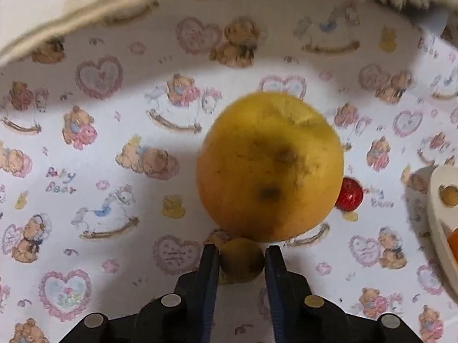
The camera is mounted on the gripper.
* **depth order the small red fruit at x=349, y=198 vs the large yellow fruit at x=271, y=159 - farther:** the small red fruit
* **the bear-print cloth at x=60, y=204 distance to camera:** 6 in
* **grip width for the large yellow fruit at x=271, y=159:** 3 in
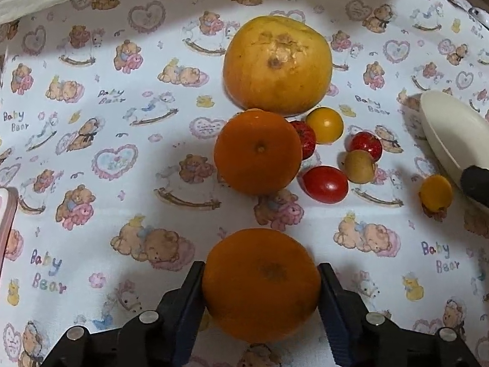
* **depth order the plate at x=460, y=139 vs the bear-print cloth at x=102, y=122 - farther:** the plate
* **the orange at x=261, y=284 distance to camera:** 4 in
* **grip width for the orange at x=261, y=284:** 2 in
